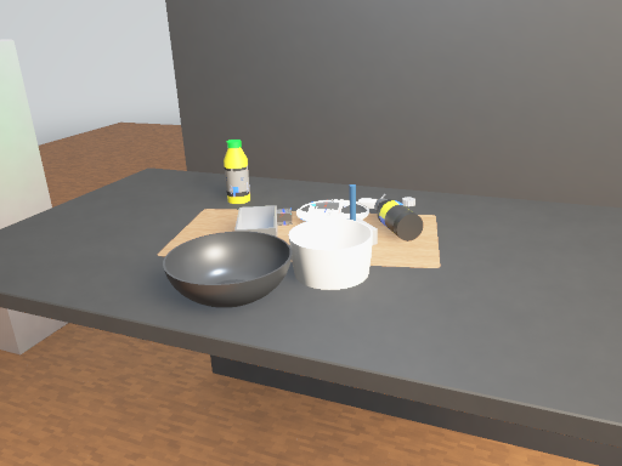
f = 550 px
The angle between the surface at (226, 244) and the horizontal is 68°.
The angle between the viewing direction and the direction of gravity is 68°.
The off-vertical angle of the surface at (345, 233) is 4°.
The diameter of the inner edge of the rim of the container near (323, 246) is 0.125 m.
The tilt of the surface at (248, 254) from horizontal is 54°.
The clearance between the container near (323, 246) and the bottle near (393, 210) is 0.097 m.
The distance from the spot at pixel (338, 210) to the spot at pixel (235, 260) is 0.320 m.
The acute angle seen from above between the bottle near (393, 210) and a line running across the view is 73°.
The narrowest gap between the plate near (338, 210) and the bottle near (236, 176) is 0.141 m.
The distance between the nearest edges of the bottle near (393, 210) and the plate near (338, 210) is 0.015 m.
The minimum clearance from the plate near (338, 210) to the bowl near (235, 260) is 0.191 m.
